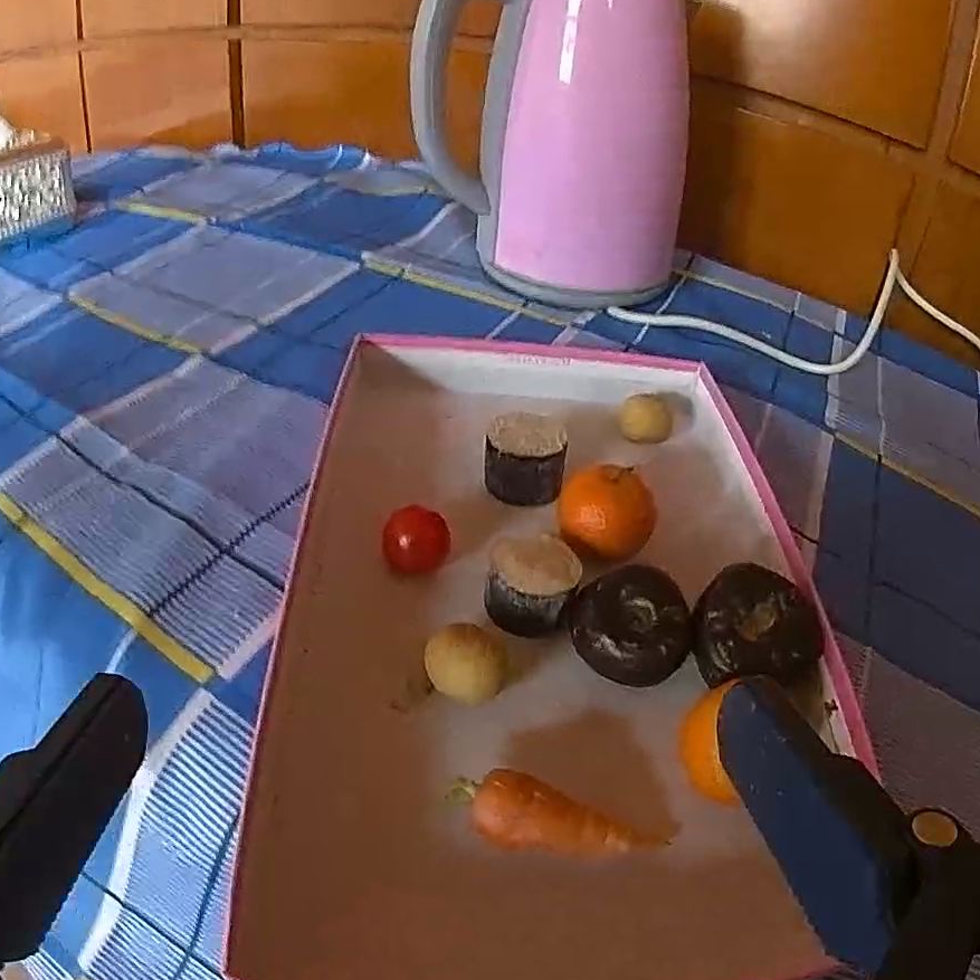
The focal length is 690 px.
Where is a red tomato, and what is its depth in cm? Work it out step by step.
Location: (414, 542)
Edge pixels: (415, 505), (415, 573)
Span in the image = 573 - 505 = 68 px
Actual span ≈ 2.5 cm
Distance from the camera = focal length * actual span / span in the image = 690 * 2.5 / 68 = 25.4 cm
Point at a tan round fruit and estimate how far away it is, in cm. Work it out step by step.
Location: (464, 657)
Edge pixels: (426, 646), (505, 678)
Span in the image = sqrt((505 - 426)^2 + (678 - 646)^2) = 85 px
Actual span ≈ 2.6 cm
Distance from the camera = focal length * actual span / span in the image = 690 * 2.6 / 85 = 21.1 cm
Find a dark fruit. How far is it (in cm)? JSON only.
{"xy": [631, 617], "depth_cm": 21.8}
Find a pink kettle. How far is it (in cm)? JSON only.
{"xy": [576, 193], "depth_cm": 39.5}
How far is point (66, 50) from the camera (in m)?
0.83
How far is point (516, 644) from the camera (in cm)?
23.5
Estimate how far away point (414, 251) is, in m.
0.50
